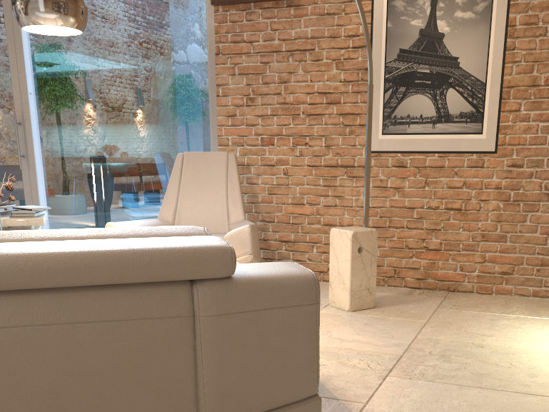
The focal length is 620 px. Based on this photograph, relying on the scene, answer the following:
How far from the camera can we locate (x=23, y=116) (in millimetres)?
5999

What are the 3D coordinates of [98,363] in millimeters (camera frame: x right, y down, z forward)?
(-459, 405, 1596)

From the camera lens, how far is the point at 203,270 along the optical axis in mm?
1652

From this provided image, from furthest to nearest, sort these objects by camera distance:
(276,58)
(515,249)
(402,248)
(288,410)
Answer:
1. (276,58)
2. (402,248)
3. (515,249)
4. (288,410)

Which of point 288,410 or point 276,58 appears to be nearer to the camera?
point 288,410

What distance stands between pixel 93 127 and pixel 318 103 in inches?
83.8

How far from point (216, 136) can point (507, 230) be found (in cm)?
238

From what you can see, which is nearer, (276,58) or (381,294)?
(381,294)

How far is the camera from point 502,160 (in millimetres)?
4343

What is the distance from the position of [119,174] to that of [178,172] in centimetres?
106

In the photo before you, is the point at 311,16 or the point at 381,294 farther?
the point at 311,16

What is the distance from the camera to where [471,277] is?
4.46m

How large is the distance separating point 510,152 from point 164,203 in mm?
2494

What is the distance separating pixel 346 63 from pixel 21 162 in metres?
3.20

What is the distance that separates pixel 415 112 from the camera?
14.9ft

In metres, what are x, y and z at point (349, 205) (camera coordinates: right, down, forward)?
(0.57, 0.00, 4.79)

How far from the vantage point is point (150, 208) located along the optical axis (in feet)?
18.4

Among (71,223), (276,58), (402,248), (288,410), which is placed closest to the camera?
(288,410)

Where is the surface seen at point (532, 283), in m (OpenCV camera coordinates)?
(1.82, 0.53, 4.30)

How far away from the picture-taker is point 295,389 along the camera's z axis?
175 cm

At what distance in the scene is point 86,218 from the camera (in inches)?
233

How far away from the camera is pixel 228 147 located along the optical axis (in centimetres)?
517

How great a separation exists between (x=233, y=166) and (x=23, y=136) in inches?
91.4
